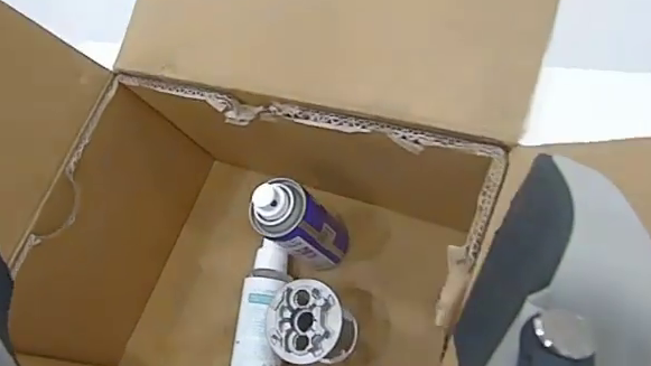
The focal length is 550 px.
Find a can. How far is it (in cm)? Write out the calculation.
Pixel: (296, 218)
Edges: (282, 247), (314, 198)
Apparent size = √((314 − 282)² + (247 − 198)²) = 59 px
Actual size ≈ 4.1 cm
Distance = focal length × actual size ÷ apparent size = 550 × 4.1 ÷ 59 = 38.2 cm
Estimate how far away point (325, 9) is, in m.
0.324
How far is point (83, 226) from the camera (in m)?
0.435
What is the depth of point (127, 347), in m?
0.487
